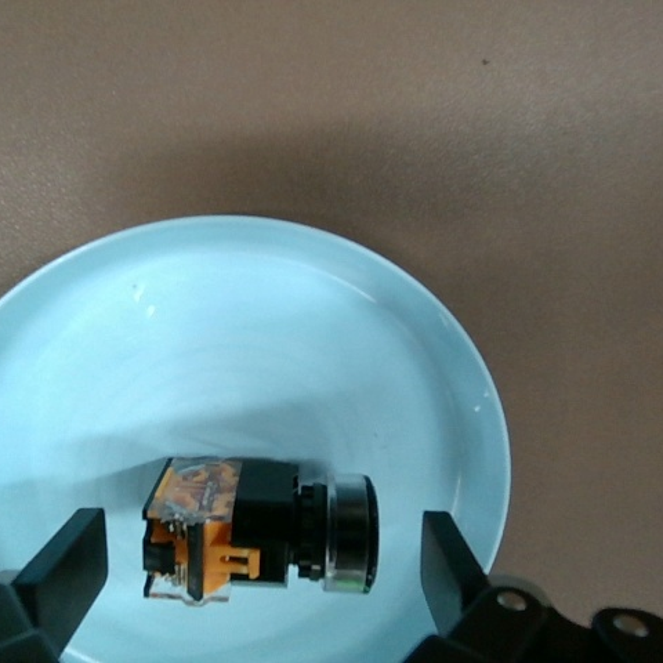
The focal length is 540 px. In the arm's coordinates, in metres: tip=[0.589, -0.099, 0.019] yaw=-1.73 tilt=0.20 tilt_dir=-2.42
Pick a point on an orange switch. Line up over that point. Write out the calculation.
Orange switch: at (260, 529)
Going straight down, the gripper lands at: (263, 539)
Error right in the picture ≈ -0.002 m
Error up in the picture ≈ 0.012 m
Picture right, in the arm's axes = (cos(yaw), sin(yaw)) = (cos(-1.73), sin(-1.73)) = (-0.159, -0.987)
Picture up, in the arm's axes = (-sin(yaw), cos(yaw)) = (0.987, -0.159)
Move = error right * picture right + error up * picture up = -0.002 * (-0.159, -0.987) + 0.012 * (0.987, -0.159) = (0.012, 0.000) m
New position = tip + move = (0.589, -0.099) + (0.012, 0.000) = (0.601, -0.099) m
Length of the move = sqrt(0.012^2 + 0.000^2) = 0.012 m
Lined up already (within 0.02 m)? 0.012 < 0.02, so yes
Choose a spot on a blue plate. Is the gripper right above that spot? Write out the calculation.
Blue plate: at (32, 373)
Going straight down, the gripper lands at: (263, 539)
Error right in the picture ≈ -0.067 m
Error up in the picture ≈ 0.052 m
Picture right, in the arm's axes = (cos(yaw), sin(yaw)) = (cos(-1.73), sin(-1.73)) = (-0.159, -0.987)
Picture up, in the arm's axes = (-sin(yaw), cos(yaw)) = (0.987, -0.159)
Move = error right * picture right + error up * picture up = -0.067 * (-0.159, -0.987) + 0.052 * (0.987, -0.159) = (0.062, 0.058) m
New position = tip + move = (0.589, -0.099) + (0.062, 0.058) = (0.651, -0.041) m
Length of the move = sqrt(0.062^2 + 0.058^2) = 0.085 m
Lined up (within 0.02 m)? 0.085 >= 0.02, so no
